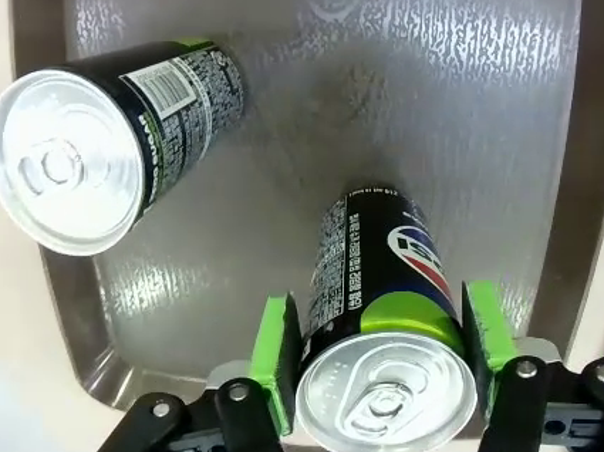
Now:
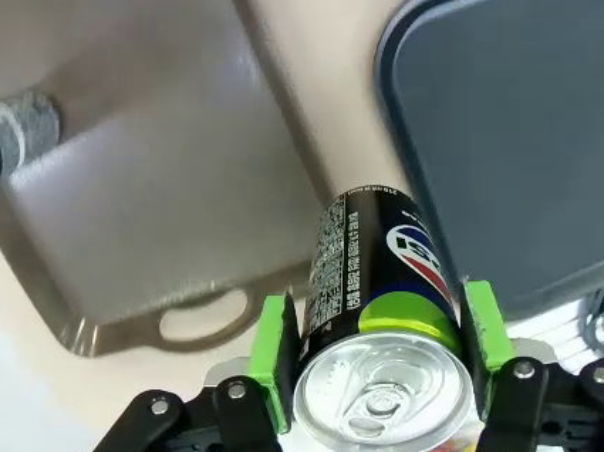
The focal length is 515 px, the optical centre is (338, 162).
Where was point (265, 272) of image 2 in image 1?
hidden
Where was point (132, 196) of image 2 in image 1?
[290, 255]
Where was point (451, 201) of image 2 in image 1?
out of view
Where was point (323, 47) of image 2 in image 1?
out of view
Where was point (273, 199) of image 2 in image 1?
hidden
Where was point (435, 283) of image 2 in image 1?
on the gripper
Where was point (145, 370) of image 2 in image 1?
hidden
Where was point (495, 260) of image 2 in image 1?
out of view
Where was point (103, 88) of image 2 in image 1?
[332, 96]
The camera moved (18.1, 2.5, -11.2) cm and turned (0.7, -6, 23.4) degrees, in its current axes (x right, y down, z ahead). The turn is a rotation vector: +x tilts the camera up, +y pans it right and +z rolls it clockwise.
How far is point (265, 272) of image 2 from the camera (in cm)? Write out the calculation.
In image 1: hidden, so can't triangulate
Depth ≈ 39.2 cm
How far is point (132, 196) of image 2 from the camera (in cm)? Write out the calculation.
In image 1: (290, 255)
Lens distortion: too large to triangulate
Depth ≈ 37.3 cm
